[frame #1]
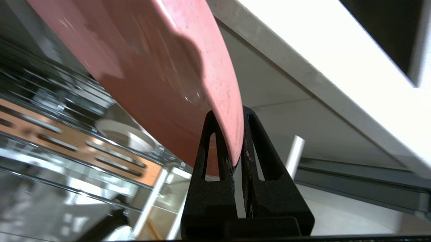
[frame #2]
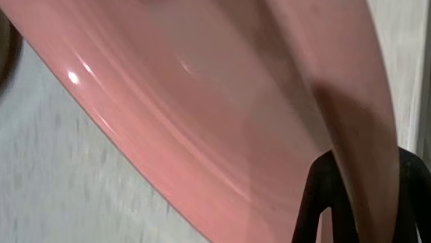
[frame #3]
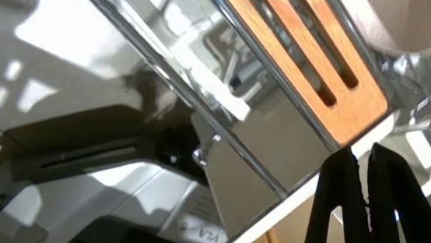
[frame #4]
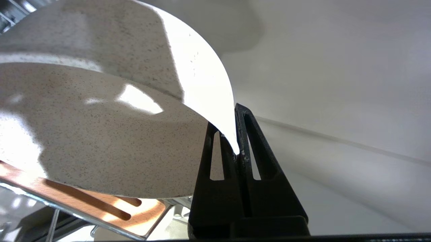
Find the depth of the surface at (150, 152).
Roughly 17 cm.
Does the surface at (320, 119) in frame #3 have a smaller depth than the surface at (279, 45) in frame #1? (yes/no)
No.
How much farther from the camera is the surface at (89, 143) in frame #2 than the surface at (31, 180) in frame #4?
8 cm.
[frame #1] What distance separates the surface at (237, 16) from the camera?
Roughly 24 cm.
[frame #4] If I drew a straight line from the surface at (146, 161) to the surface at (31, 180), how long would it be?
Roughly 10 cm.
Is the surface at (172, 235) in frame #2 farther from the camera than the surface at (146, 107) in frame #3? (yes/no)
No.
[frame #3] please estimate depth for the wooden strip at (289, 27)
Roughly 29 cm.
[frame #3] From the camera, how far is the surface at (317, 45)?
Roughly 29 cm.
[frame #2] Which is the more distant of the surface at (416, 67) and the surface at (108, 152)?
The surface at (108, 152).
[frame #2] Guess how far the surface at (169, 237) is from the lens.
Roughly 24 cm.
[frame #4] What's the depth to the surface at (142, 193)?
Roughly 16 cm.
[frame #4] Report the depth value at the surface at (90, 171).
Roughly 16 cm.
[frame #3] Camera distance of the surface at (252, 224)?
Roughly 33 cm.
